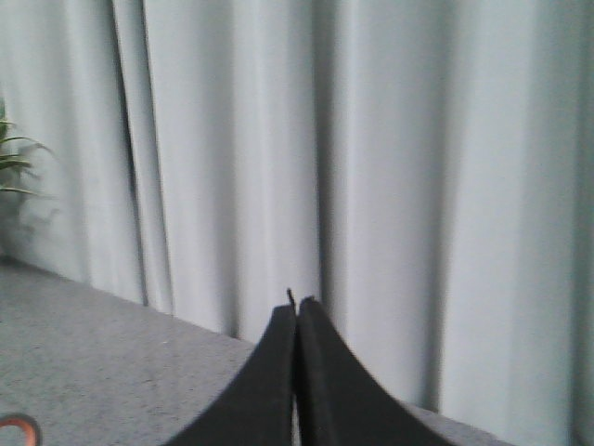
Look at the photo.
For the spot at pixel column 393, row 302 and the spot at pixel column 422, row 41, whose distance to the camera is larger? the spot at pixel column 393, row 302
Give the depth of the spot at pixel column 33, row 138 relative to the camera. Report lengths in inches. 32.1 inches
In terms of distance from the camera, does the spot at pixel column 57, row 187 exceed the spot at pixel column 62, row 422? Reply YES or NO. YES
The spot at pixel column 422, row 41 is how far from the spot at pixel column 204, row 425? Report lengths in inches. 17.5 inches
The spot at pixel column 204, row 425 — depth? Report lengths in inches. 2.6 inches
